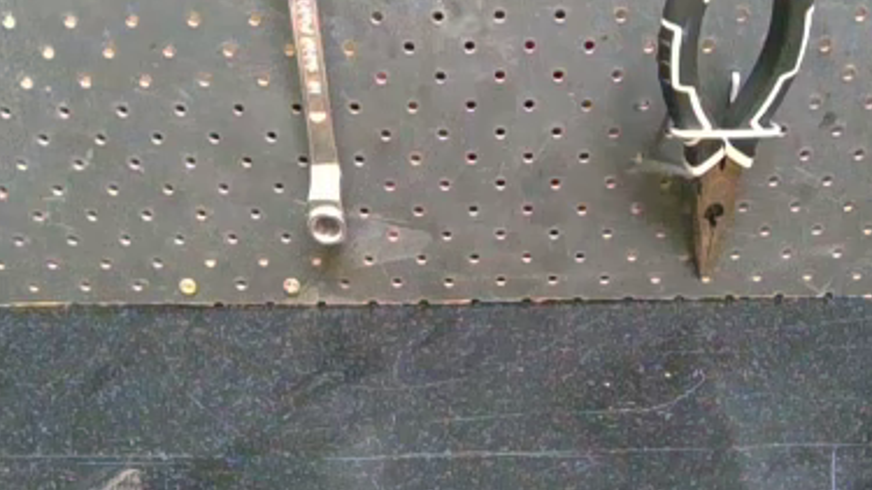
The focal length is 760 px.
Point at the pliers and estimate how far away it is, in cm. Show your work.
Pixel: (722, 117)
Endpoints: (660, 81), (775, 109)
Span in pixels = sqrt((775 - 660)^2 + (109 - 81)^2) = 118 px
Physical span: about 4.9 cm
Distance from the camera = focal length * physical span / span in pixels = 760 * 4.9 / 118 = 31.6 cm
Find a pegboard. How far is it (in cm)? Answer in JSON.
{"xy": [38, 126], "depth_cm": 33.7}
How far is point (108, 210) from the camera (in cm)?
35.6
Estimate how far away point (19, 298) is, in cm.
37.8
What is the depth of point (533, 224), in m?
0.364
